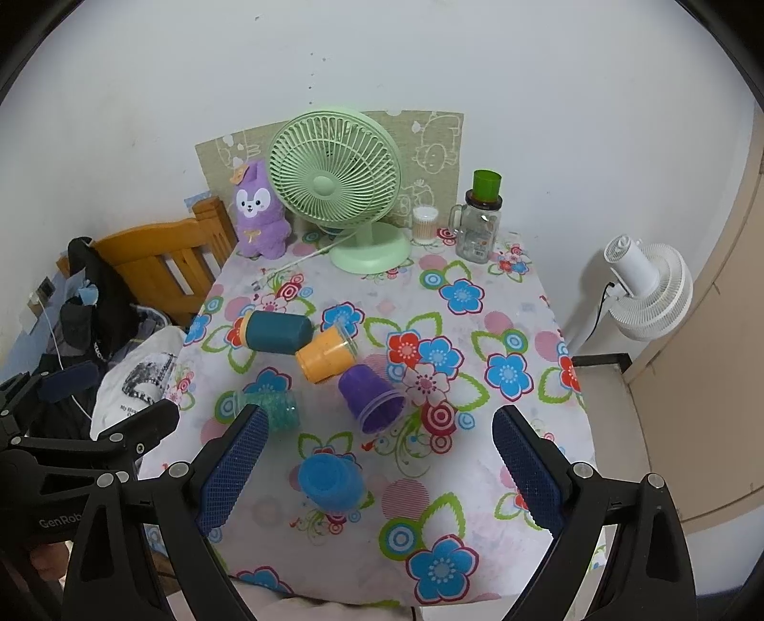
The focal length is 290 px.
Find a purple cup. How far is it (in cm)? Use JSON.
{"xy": [375, 404], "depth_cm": 32.9}
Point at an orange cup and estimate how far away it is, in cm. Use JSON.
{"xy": [330, 354], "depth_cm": 39.8}
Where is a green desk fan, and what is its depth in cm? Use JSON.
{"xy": [333, 162], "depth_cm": 36.1}
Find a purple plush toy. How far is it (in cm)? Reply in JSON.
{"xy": [263, 229], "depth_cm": 58.3}
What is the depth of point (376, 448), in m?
0.367
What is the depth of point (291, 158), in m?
0.366
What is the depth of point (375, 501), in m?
0.320
